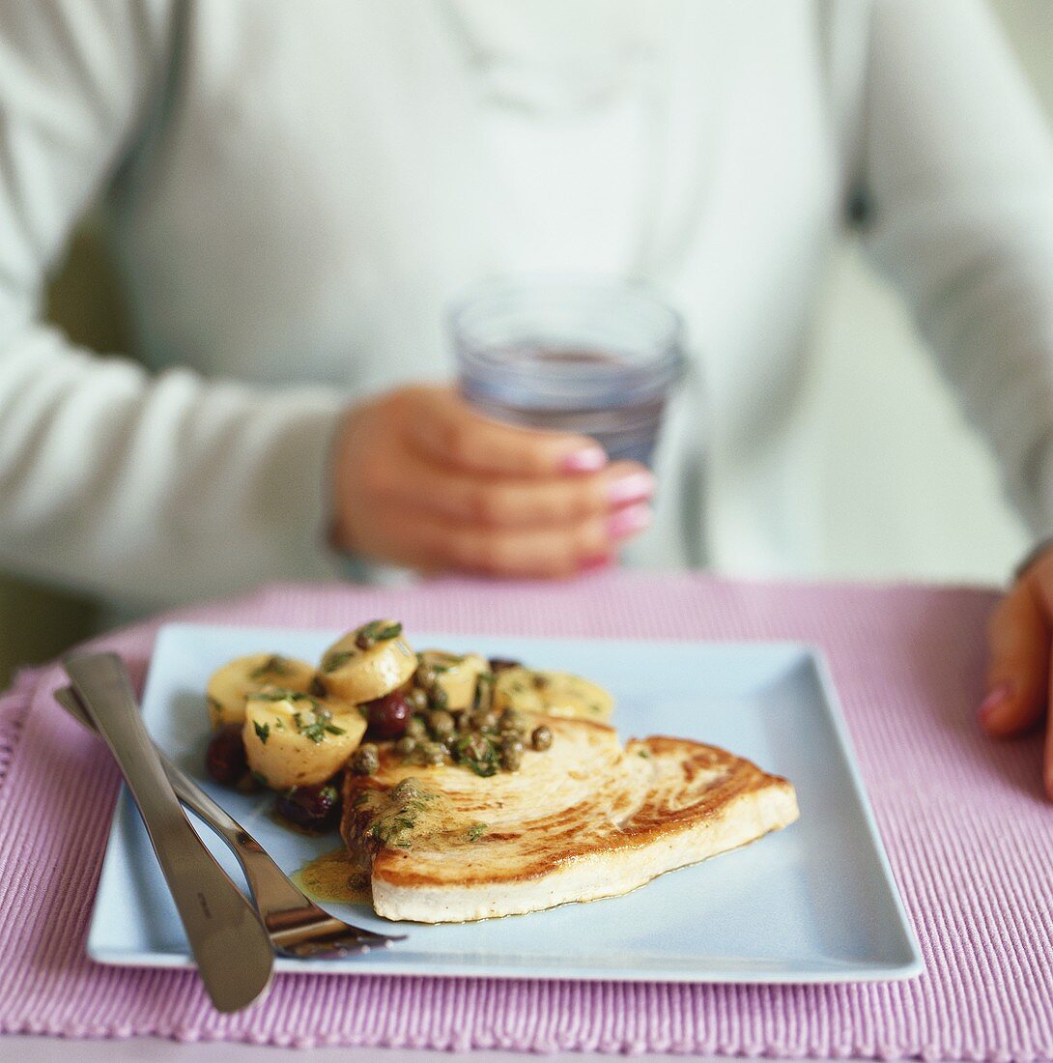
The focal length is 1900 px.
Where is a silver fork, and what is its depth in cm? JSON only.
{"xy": [263, 875], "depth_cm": 58.3}
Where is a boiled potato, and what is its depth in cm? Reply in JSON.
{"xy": [298, 736], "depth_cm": 62.5}
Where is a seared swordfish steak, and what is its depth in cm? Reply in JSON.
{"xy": [552, 821], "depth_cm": 62.1}
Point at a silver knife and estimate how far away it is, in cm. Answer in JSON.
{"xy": [179, 842], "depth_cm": 59.5}
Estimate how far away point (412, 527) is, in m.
0.936
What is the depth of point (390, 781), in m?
0.633
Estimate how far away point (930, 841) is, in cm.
65.9
